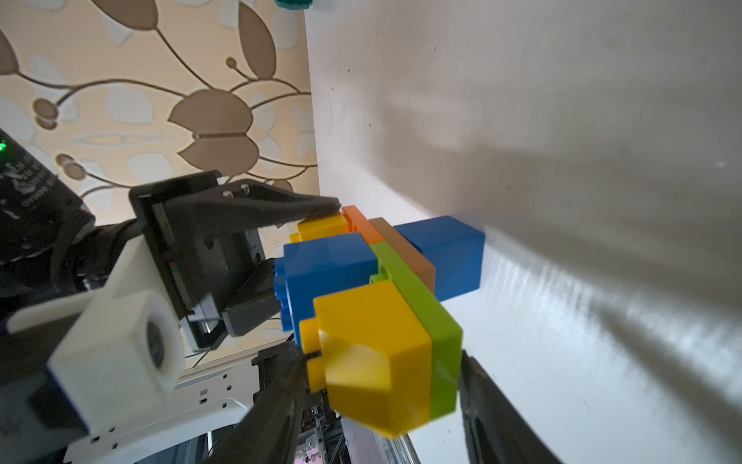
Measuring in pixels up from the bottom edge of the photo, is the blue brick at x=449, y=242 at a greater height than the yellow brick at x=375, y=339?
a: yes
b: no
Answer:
a
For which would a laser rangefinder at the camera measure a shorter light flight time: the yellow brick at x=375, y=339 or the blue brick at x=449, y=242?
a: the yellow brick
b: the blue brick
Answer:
a
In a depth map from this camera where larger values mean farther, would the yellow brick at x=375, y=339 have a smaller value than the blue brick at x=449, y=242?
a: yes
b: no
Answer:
a
